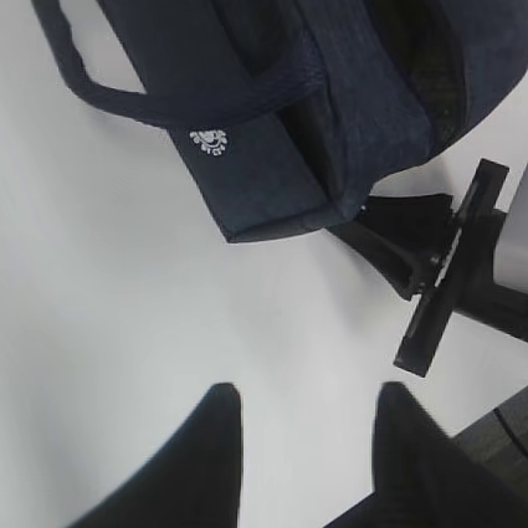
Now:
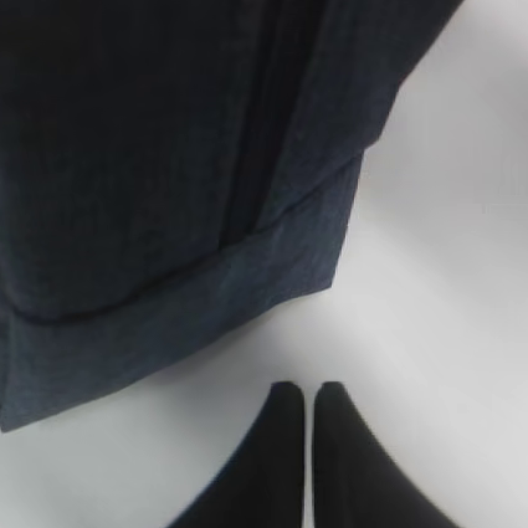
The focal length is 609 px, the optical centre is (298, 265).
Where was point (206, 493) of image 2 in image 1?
on the gripper
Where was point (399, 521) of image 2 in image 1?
on the gripper
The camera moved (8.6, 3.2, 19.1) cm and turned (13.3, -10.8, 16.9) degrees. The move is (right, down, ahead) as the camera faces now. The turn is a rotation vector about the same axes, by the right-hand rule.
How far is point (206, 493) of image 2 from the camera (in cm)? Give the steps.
Match in image 1: it moves with the camera, so can't triangulate
Depth ≈ 8.1 cm
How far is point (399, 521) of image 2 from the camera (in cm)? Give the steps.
Match in image 1: it moves with the camera, so can't triangulate
Depth ≈ 7.2 cm
